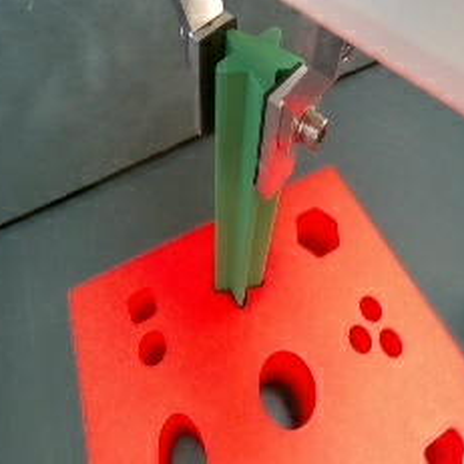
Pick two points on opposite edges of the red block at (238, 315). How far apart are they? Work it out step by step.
True size ≈ 25.2 cm
Edge pixels: (71, 315), (434, 315)
Size in the image = 434 − 71 = 363 px
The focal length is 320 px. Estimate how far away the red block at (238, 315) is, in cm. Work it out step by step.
Depth = focal length × true size / size in the image = 320 × 25.2 / 363 = 22.2 cm
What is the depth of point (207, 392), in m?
0.19
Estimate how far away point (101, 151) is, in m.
0.33
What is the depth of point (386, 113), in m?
0.39
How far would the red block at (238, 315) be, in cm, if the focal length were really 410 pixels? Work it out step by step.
Depth = focal length × true size / size in the image = 410 × 25.2 / 363 = 28.5 cm
